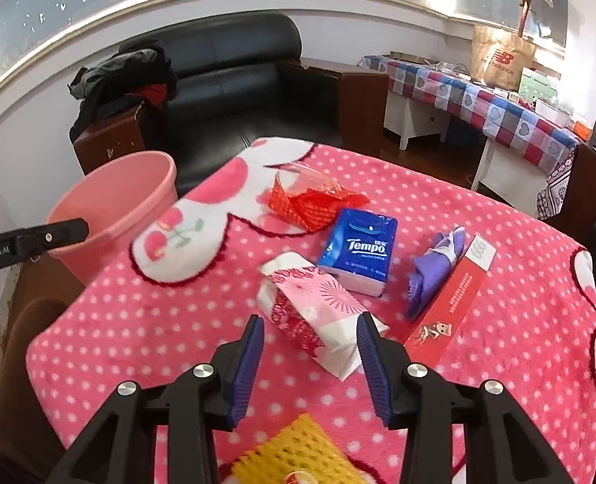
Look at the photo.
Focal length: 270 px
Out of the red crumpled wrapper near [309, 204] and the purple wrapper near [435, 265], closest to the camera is the purple wrapper.
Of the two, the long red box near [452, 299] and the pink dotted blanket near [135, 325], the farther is the pink dotted blanket.
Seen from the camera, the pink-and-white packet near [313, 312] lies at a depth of 152 millimetres.
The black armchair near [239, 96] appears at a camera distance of 941 millimetres.
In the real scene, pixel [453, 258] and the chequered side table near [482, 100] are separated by 1110 millimetres, point to point.
